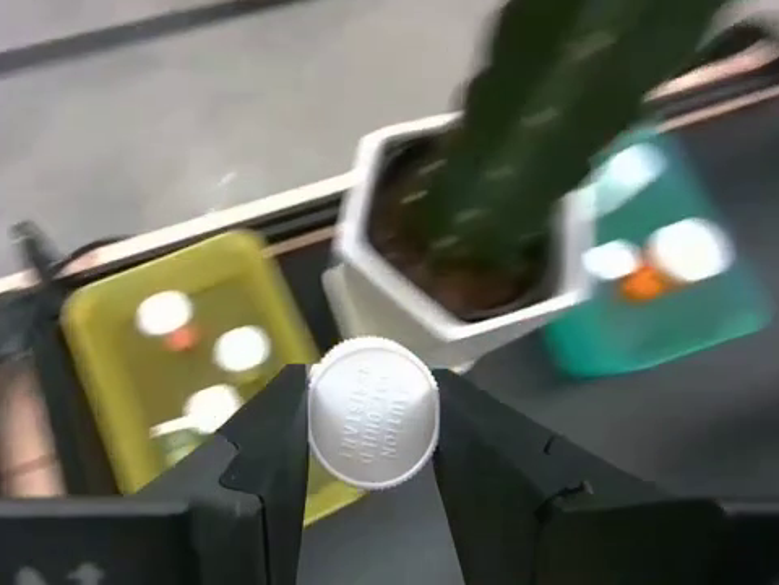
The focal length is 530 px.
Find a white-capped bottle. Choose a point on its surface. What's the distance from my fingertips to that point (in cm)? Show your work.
Where the fingertips would meet: pixel (371, 389), depth ≈ 11.0 cm
White-capped bottle: pixel (374, 411), depth ≈ 9.1 cm
Ahead = object depth - fingertip depth = 9.1 - 11.0 = -1.9 cm
Right of the fingertips ≈ -0.1 cm
Down from the fingertips ≈ 0.1 cm
Distance = √(ahead² + right² + down²) = √((-1.9)² + (-0.1)² + 0.1²) = 1.9 cm
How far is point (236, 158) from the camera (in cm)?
146.4
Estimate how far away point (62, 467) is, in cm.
36.2
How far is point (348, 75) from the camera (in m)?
1.60
